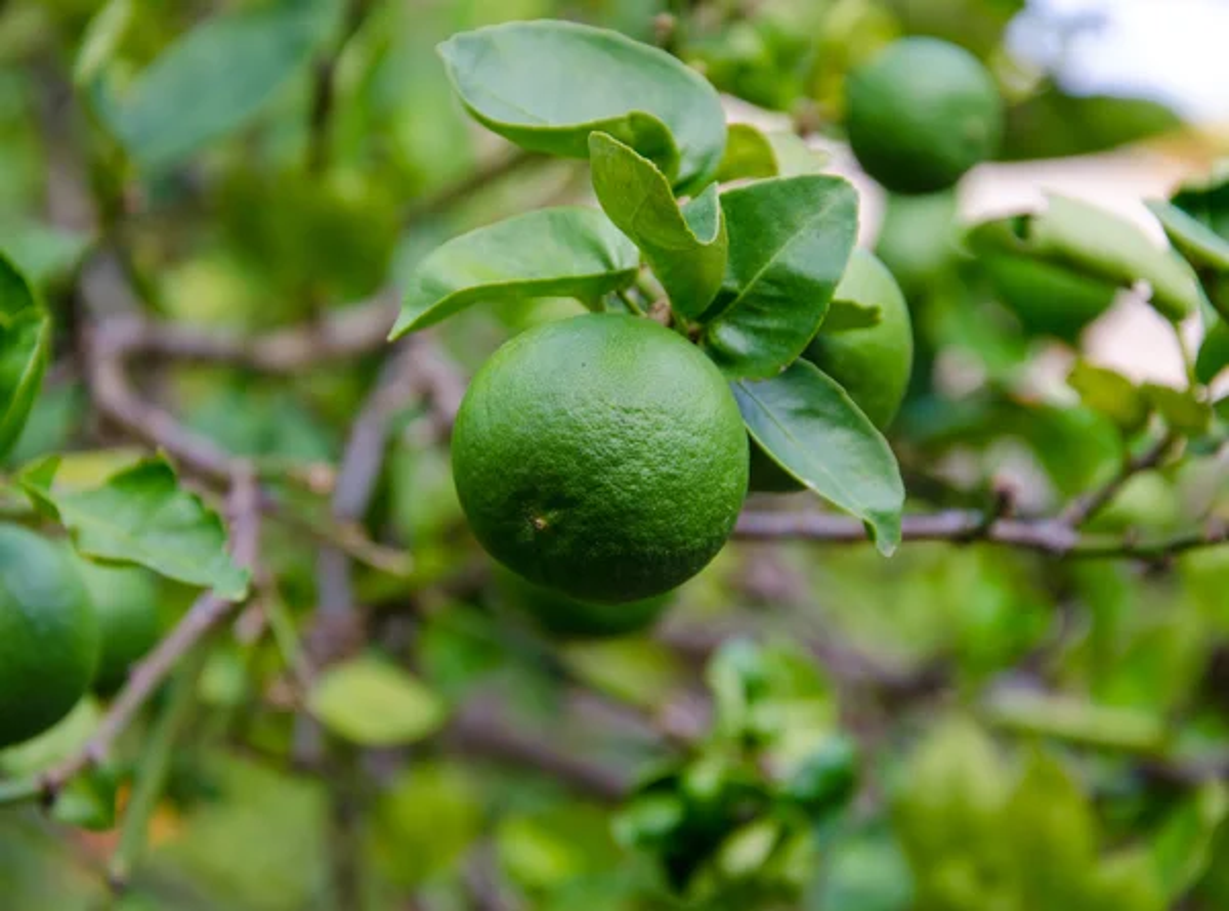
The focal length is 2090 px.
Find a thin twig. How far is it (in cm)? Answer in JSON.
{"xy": [982, 531], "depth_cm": 42.3}
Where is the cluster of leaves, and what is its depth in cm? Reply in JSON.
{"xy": [689, 248], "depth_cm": 34.1}
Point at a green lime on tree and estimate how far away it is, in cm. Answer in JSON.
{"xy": [601, 457], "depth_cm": 33.4}
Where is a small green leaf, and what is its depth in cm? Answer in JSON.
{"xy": [588, 95], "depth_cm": 36.2}
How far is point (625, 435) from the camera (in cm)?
33.4
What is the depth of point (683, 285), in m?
0.35
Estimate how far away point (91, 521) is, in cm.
37.6
